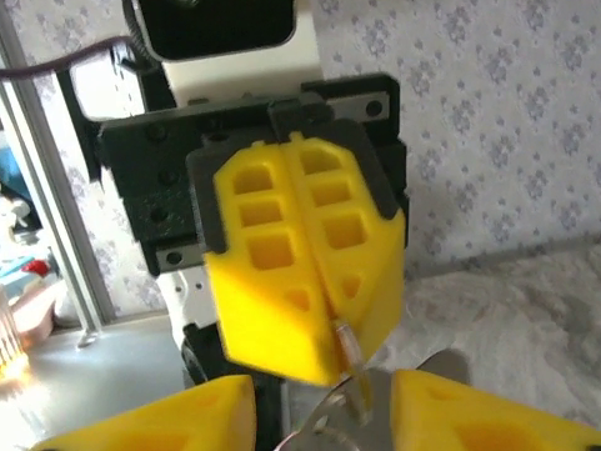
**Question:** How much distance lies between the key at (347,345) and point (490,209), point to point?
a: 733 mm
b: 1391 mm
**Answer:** a: 733 mm

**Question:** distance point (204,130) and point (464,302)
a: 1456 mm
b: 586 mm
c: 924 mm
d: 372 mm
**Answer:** b: 586 mm

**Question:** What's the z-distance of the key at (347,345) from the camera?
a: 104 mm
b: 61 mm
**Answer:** a: 104 mm

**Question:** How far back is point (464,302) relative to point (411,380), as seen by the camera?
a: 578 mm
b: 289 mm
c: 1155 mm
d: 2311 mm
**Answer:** a: 578 mm

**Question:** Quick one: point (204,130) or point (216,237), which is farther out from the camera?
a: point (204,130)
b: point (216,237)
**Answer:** a: point (204,130)

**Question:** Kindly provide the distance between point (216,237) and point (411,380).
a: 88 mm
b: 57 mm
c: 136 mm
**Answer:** b: 57 mm

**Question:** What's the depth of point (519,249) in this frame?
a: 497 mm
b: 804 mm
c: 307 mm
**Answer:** b: 804 mm

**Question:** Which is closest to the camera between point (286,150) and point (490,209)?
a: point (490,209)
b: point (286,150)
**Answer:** b: point (286,150)

